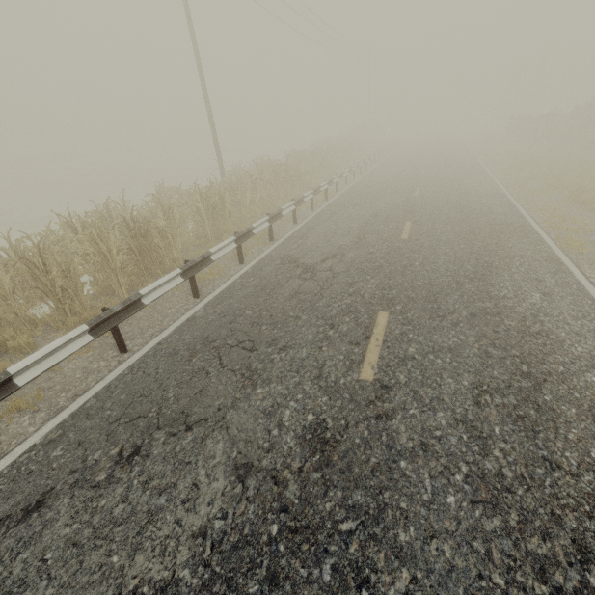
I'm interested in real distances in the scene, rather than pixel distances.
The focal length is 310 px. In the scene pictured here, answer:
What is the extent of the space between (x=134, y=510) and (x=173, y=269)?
6.50m

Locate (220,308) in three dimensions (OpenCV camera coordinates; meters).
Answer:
(-1.55, 0.21, 6.17)

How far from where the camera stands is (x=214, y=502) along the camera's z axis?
9.37ft

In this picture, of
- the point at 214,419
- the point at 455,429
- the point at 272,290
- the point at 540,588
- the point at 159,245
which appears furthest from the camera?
the point at 159,245

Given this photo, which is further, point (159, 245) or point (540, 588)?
point (159, 245)

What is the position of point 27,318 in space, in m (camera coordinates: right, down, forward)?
(-5.61, 0.44, 6.34)

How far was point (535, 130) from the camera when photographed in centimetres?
2670

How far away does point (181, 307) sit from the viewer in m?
6.63

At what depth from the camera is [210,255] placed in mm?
6842

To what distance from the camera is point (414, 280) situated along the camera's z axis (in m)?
6.54

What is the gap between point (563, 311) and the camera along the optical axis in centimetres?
537

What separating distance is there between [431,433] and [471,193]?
13.2 metres

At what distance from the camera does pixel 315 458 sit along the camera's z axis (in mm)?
3176

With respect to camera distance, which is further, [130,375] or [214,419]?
[130,375]

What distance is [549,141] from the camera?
2523 centimetres

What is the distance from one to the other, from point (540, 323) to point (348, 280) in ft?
11.1

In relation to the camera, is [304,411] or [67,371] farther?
[67,371]

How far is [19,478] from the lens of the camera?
326 cm

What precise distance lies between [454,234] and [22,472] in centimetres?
1002

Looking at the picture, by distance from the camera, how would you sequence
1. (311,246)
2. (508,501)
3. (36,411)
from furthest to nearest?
(311,246) → (36,411) → (508,501)

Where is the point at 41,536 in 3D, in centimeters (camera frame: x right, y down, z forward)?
(-229, 214, 273)
